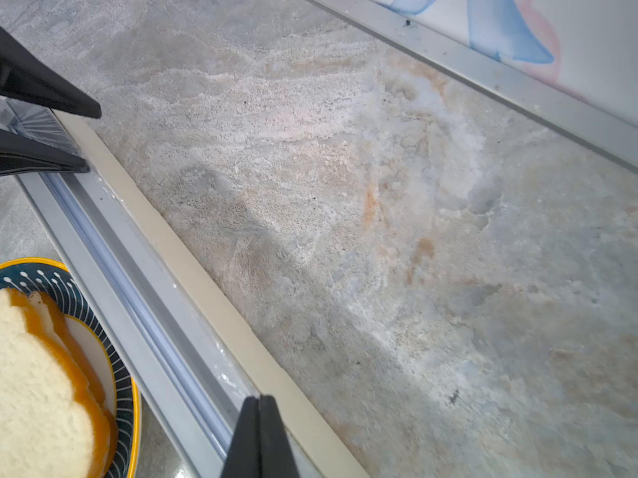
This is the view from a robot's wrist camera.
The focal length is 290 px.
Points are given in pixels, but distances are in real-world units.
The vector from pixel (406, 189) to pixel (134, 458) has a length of twenty-three centimetres.
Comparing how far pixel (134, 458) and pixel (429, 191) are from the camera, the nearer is pixel (134, 458).
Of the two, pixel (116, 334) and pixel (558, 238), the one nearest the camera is pixel (116, 334).
